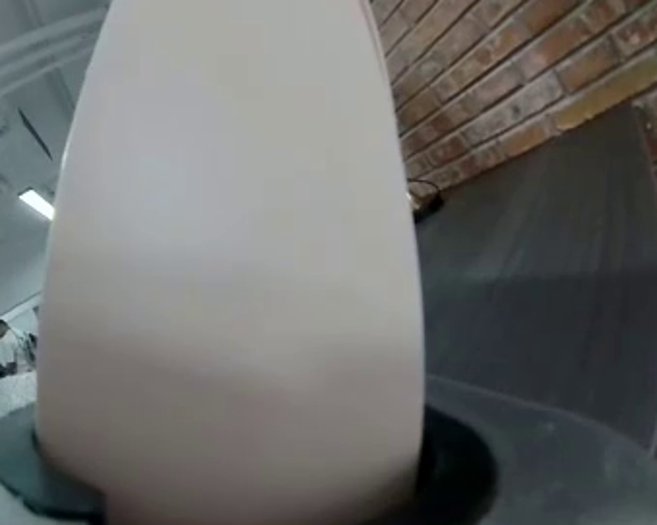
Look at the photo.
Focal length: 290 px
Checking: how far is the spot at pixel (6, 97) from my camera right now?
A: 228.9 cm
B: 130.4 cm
B
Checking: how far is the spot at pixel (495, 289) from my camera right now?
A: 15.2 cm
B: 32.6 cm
B
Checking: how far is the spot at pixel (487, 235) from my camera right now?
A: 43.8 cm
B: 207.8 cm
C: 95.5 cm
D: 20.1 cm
A
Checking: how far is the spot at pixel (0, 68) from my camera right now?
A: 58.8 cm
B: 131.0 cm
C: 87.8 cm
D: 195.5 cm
C
